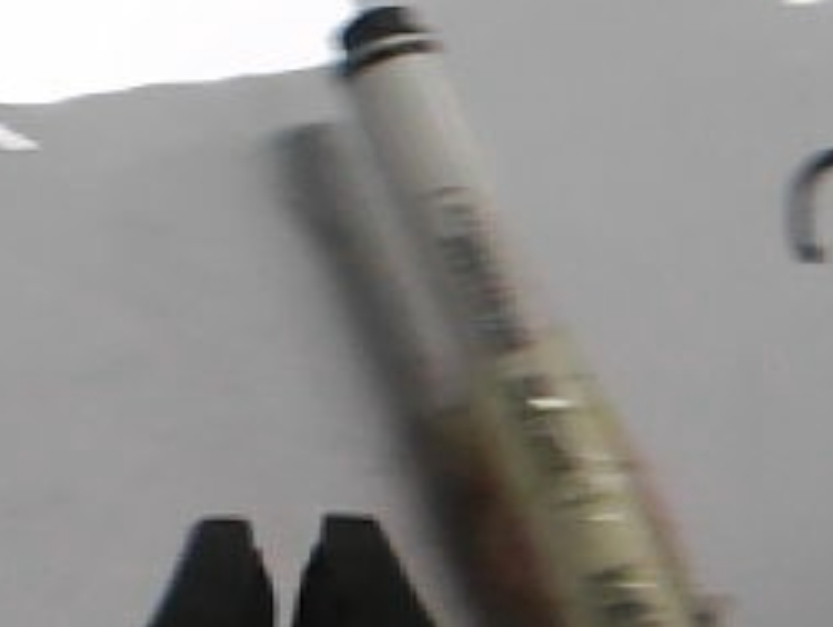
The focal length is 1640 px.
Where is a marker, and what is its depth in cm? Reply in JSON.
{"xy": [621, 595], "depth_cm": 19.8}
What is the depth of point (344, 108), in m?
0.235
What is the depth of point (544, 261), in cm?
23.8
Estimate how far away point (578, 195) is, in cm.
24.5
